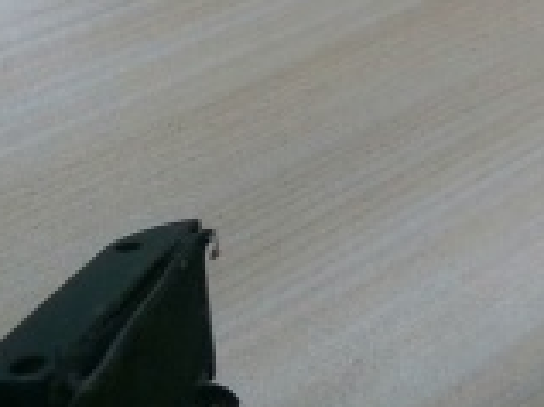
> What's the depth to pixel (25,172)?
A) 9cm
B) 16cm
B
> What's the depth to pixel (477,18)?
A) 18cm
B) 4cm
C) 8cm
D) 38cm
A
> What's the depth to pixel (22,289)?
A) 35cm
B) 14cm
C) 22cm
B
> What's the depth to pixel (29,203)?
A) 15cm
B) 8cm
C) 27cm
A
